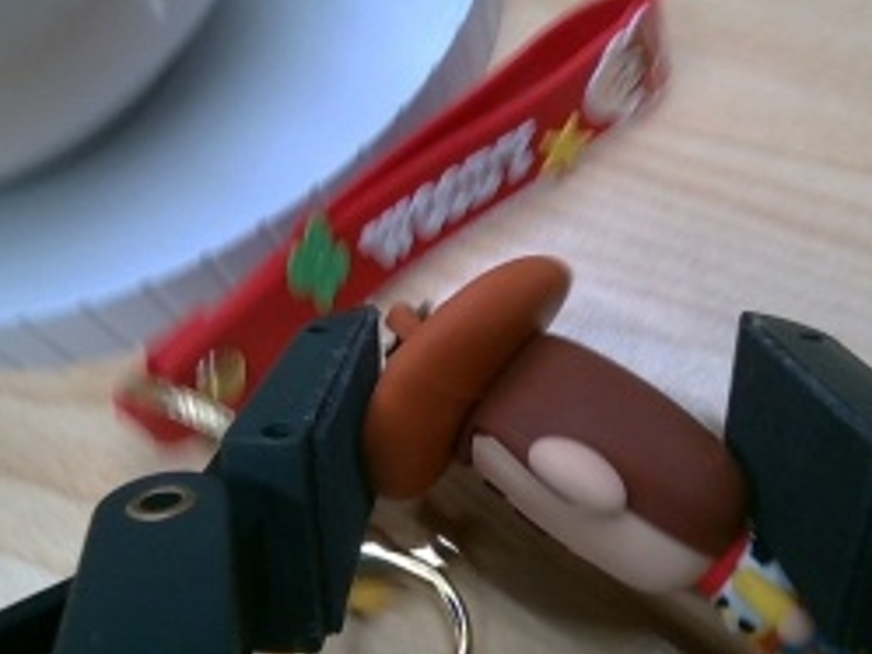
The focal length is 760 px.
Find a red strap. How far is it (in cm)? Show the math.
Position in the image: (509, 138)
Edge pixels: (186, 386), (656, 21)
Size in the image = sqrt((656 - 186)**2 + (386 - 21)**2) = 595 px
Real size ~ 9.7 cm
Distance = focal length * real size / size in the image = 760 * 9.7 / 595 = 12.4 cm
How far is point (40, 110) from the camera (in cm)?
9.9
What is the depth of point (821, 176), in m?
0.130
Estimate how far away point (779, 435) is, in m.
0.083
